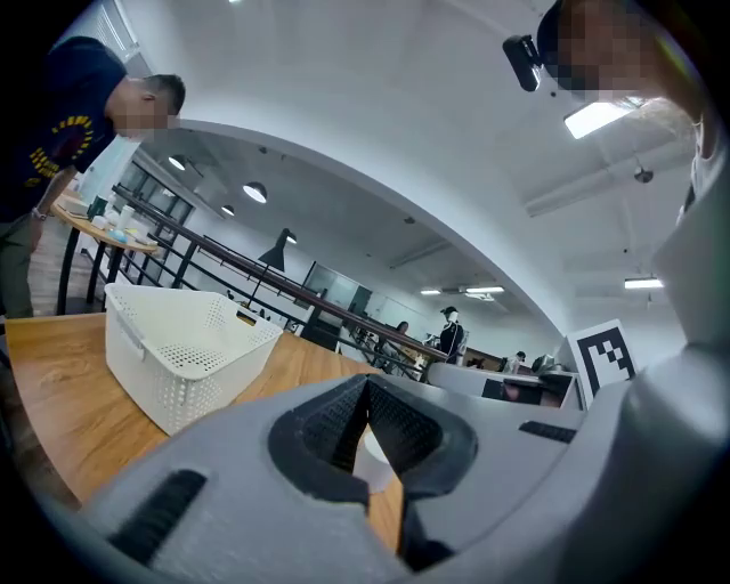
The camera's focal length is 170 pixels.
- How far off is the point at (461,335) from whoever took this picture? Answer in meters. Roughly is fine.
- 2.4 m
- Tell me how far into the scene the point at (219,358) sits, measured from the camera. Answer in meters. Roughly is fine.
- 0.4 m
- Check whether the distance from the camera to the point at (317,161) exceeds 0.6 m. Write 1 for yes and 0 for no.
- 1
- distance camera the point at (423,162)
Answer in meters. Roughly is fine.
- 1.5 m
- Given 14 m, is the point at (291,252) nearer the camera than that? Write 1 for yes and 0 for no.
- 1
